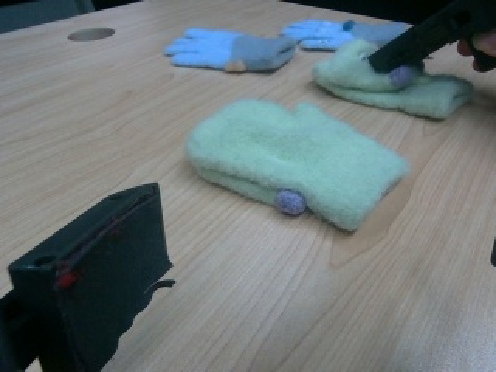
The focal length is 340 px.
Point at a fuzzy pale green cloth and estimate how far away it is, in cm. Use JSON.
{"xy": [264, 149], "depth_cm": 18.4}
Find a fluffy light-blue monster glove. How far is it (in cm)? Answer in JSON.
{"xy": [220, 50], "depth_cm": 32.2}
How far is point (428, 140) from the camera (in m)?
0.227
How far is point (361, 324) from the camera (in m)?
0.129
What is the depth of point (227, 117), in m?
0.195
